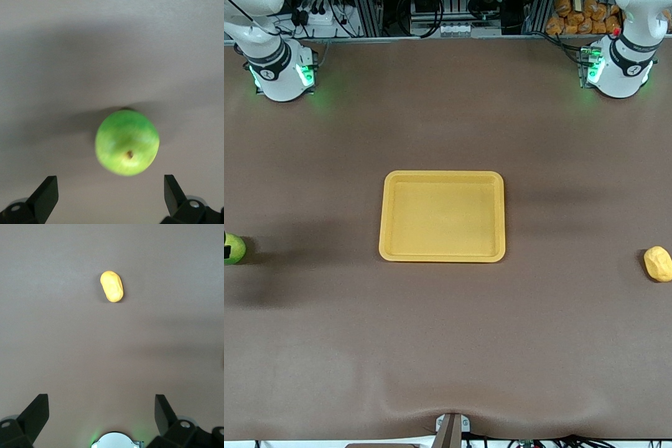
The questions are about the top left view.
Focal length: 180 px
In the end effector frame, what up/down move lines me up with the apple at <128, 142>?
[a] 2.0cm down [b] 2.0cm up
b
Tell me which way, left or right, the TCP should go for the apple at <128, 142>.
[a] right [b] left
a
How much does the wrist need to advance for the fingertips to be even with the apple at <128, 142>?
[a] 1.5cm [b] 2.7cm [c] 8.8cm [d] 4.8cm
d
